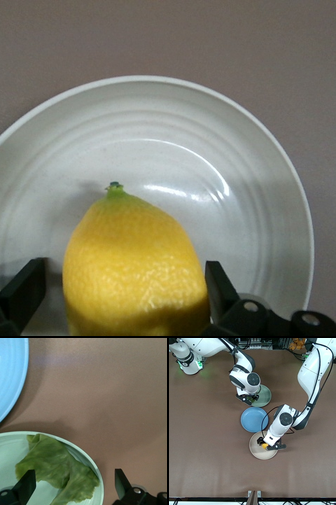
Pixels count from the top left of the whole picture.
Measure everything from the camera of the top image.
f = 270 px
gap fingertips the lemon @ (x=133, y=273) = 7 centimeters
